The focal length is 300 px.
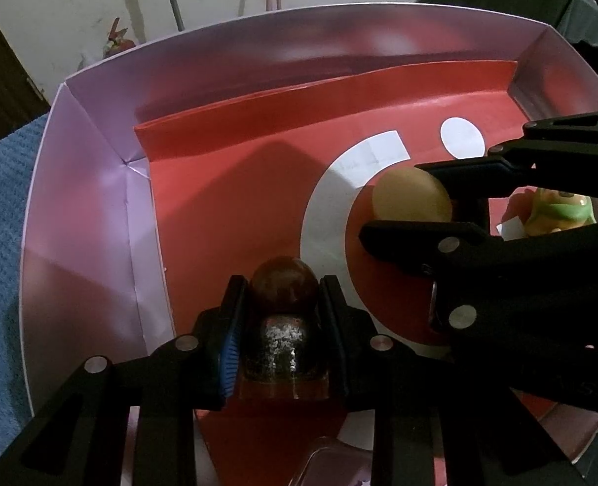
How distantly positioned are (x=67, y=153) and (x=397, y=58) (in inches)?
6.51

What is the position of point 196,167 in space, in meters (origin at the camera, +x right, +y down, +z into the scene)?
(-0.052, -0.038, 0.145)

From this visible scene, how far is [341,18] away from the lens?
108 millimetres

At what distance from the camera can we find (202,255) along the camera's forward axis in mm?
132

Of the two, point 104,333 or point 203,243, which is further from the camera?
point 203,243

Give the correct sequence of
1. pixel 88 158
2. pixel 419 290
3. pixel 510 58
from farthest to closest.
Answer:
pixel 510 58
pixel 419 290
pixel 88 158

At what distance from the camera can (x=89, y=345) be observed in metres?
0.080

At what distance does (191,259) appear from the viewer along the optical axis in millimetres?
131

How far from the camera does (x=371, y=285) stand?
0.432ft

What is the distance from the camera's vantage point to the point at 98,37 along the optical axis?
0.764 metres

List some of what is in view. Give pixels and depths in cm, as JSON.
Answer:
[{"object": "tan ball", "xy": [411, 195], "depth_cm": 12.4}, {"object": "round brown cap", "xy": [283, 287], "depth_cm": 10.7}, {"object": "large box", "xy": [87, 189], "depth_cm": 10.1}]

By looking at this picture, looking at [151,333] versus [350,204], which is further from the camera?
[350,204]

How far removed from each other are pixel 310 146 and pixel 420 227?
7.7cm

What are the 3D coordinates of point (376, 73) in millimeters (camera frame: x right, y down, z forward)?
(42, -87, 137)

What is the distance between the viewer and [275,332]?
9.8 cm

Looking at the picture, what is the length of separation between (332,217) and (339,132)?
0.049 metres

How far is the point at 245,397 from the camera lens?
0.091m

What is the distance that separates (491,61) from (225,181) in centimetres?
18.9
